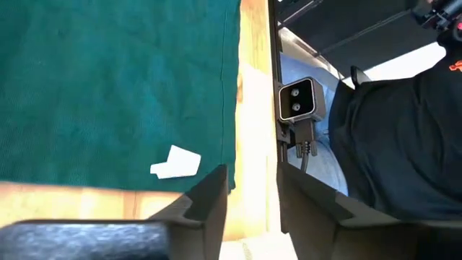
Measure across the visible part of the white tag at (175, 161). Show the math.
Actual size ≈ 2.5 cm
Edge pixels: (170, 177), (181, 148)
Size in pixels = sqrt((181 - 170)^2 + (177 - 148)^2) = 31 px
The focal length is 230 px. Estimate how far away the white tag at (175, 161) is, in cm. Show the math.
Distance = focal length * actual size / size in pixels = 230 * 2.5 / 31 = 18.5 cm
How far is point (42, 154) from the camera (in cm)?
13.1
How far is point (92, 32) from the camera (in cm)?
16.5
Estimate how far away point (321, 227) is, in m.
0.07
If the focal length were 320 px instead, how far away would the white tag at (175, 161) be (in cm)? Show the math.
Distance = focal length * actual size / size in pixels = 320 * 2.5 / 31 = 25.8 cm
